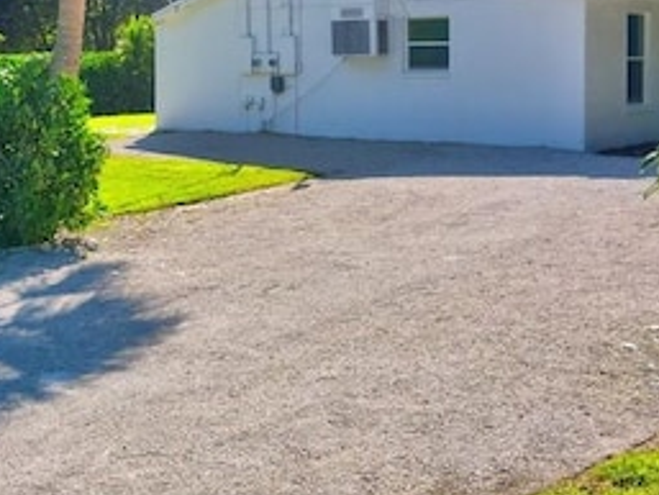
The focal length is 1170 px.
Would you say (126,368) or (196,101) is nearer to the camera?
(126,368)

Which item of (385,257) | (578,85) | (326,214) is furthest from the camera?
(578,85)

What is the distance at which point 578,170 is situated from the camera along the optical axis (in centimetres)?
1569

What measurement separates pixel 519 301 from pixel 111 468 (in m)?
3.89

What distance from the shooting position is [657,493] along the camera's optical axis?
4841 millimetres

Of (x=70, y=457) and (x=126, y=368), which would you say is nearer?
(x=70, y=457)

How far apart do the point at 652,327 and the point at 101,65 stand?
2945 cm

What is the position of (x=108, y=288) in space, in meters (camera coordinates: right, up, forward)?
(-1.73, -0.33, 9.08)

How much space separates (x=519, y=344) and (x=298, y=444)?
7.02 ft

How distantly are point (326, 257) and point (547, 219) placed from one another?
2.70 m

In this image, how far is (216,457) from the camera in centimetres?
527

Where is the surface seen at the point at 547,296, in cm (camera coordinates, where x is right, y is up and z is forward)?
(148, -32, 843)

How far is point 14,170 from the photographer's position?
35.1ft

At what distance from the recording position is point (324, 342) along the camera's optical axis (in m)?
7.29

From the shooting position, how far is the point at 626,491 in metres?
4.85

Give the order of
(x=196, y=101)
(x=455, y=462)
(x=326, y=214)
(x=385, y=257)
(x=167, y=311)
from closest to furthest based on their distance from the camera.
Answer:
(x=455, y=462) → (x=167, y=311) → (x=385, y=257) → (x=326, y=214) → (x=196, y=101)

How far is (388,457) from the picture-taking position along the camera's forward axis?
5.27 m

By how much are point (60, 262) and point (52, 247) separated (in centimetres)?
73

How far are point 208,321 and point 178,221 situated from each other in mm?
4486

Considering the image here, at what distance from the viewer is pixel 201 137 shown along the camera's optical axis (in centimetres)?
2175

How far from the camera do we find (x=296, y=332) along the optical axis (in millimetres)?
7563

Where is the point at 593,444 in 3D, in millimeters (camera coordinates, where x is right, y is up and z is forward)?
(1140, -854, 5452)

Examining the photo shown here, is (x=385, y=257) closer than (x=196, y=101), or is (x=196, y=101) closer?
(x=385, y=257)
